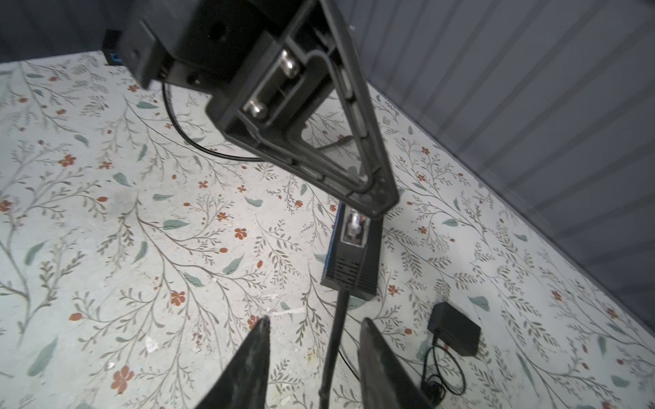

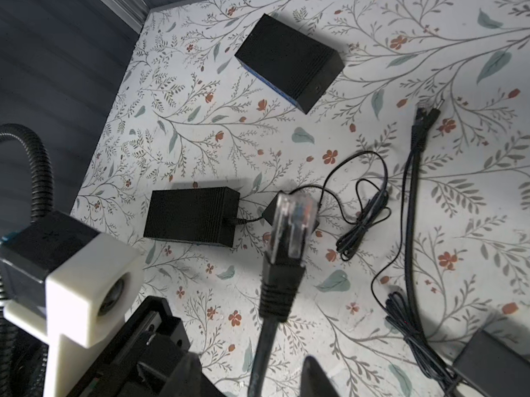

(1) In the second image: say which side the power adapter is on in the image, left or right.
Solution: right
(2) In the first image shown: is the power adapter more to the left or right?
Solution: right
